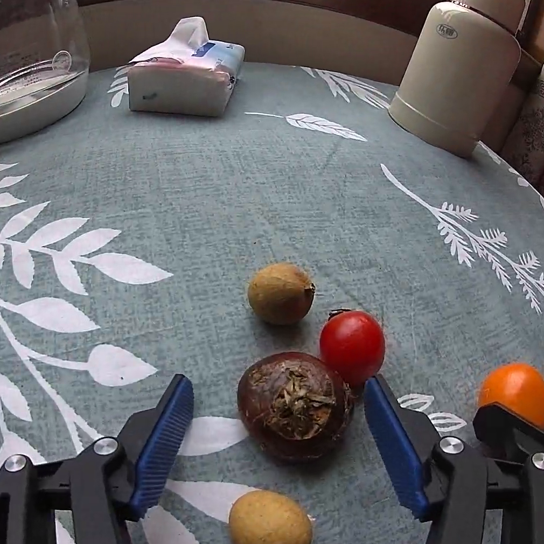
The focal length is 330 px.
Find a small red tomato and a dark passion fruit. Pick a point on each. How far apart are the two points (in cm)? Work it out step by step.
Small red tomato: at (353, 336), depth ≈ 12.6 cm
Dark passion fruit: at (293, 402), depth ≈ 10.7 cm
Offset in the image plane ≈ 3.1 cm
Depth offset = 12.6 - 10.7 = 1.9 cm
Straight-line distance = √(offset in the image plane² + depth offset²) = √(3.1² + 1.9²) = 3.6 cm
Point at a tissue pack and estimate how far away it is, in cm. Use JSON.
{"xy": [188, 74], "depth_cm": 22.8}
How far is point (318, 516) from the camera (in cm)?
10.4
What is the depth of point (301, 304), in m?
0.140
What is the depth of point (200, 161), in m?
0.206
